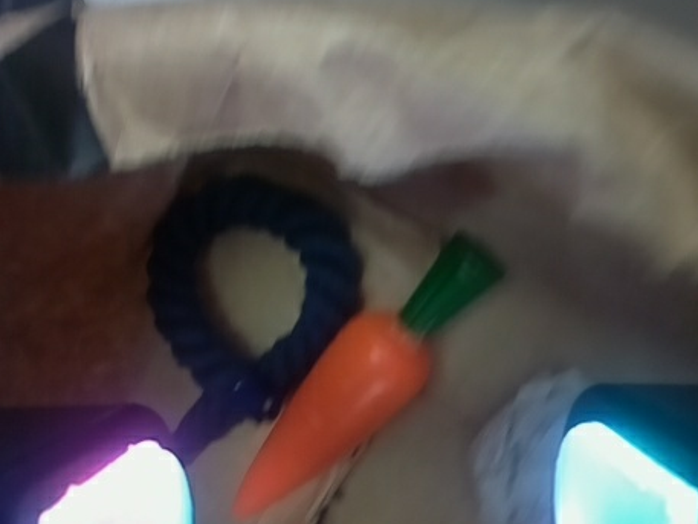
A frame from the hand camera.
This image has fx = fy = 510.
Query: I want to know how far the spot at column 362, row 419 is from the camera. No need to be exact. Don't use digits.
Result: six inches
Query: How far off is the spot at column 184, row 349 from whoever took this picture? No need to be exact. Don't use digits.
Result: seven inches
Query: What's the 3D distance the spot at column 184, row 349 to the spot at column 362, row 214? No need to be exact. Don't use digits.
Result: three inches
Query: At what distance from the camera does the spot at column 342, row 243 appear? No need to be exact. Don't use digits.
Result: seven inches
Query: Work out how far the spot at column 379, row 229 is from the camera's viewpoint. No need to be exact. Don't use digits.
Result: seven inches
Query: How far is the spot at column 362, row 214 from me, looking through this camera? No need to be exact. Don't use digits.
Result: seven inches
